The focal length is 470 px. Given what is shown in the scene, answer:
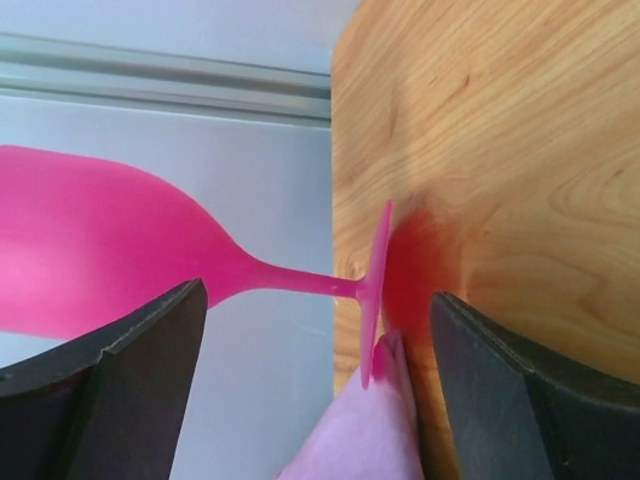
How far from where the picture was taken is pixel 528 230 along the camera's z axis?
0.424 ft

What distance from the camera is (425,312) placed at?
0.605ft

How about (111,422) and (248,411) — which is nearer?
(111,422)

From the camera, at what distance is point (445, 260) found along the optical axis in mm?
171

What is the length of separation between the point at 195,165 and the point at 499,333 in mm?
289

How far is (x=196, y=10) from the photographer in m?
0.282

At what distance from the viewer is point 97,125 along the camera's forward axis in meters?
0.333

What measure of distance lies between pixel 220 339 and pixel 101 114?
183 mm

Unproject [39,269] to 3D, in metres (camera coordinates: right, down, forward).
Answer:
(-0.090, 0.009, 0.150)

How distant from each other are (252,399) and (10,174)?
23.5 cm

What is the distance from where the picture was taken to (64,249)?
0.150 metres

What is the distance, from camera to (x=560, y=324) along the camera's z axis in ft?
0.382

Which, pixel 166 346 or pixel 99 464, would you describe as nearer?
pixel 99 464

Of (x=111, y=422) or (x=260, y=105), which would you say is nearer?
(x=111, y=422)

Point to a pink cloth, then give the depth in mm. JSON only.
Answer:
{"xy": [347, 462], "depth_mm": 189}

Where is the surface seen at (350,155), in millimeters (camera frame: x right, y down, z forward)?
(18, -50, 278)

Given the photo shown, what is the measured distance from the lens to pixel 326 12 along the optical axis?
28.1 centimetres

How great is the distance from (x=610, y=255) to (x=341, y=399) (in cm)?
14.2
